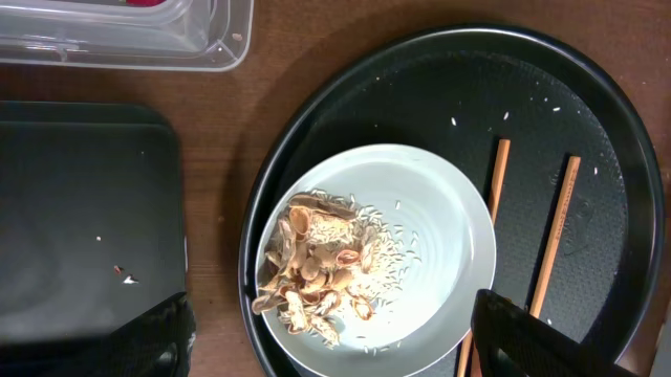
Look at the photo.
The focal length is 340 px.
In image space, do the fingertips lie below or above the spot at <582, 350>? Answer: In the 2D image, the fingertips are above the spot at <582, 350>.
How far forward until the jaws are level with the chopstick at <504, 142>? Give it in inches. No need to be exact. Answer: 8 in along the approach axis.
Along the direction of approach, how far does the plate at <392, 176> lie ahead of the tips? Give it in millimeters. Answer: Roughly 169 mm ahead of the tips.
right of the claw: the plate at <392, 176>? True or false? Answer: true
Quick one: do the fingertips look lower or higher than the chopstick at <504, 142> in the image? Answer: The fingertips are lower in the image.
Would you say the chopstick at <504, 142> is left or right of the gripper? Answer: Right, as far as I can tell.
